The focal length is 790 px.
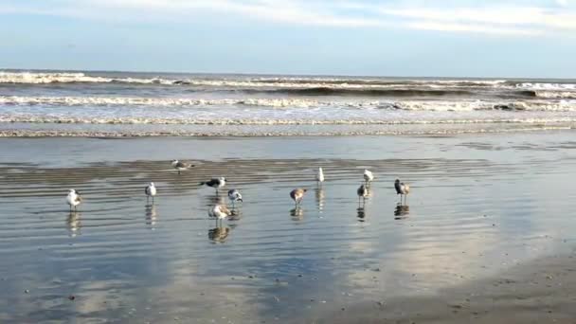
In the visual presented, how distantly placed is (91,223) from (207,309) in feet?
13.2

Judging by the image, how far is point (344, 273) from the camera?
7250 millimetres

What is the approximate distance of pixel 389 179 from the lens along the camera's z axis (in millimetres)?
14336

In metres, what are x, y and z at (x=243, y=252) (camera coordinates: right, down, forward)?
(-0.46, 0.93, 8.16)

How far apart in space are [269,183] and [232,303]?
714 cm

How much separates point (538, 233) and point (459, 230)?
0.90 meters

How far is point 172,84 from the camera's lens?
5697 centimetres

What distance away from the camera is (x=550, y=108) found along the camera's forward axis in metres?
39.8

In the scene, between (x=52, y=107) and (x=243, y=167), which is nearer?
(x=243, y=167)

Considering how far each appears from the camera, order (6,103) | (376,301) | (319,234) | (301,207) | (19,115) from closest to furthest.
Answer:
(376,301) → (319,234) → (301,207) → (19,115) → (6,103)

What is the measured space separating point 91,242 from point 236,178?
18.4 ft

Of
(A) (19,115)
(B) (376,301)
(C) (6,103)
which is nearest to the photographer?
(B) (376,301)

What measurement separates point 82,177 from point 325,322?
8.69 metres

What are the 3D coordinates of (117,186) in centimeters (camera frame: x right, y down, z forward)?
(-274, 39, 1280)

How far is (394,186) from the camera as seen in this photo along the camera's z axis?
12.7 m

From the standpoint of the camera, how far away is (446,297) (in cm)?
654

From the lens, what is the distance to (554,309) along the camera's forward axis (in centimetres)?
623

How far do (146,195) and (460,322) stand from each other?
690cm

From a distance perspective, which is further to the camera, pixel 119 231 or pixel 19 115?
pixel 19 115

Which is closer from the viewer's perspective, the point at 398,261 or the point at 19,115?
the point at 398,261

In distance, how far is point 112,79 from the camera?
65125mm

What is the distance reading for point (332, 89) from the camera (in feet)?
178

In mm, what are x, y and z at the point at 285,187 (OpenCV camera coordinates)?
(-39, 414, 13070)
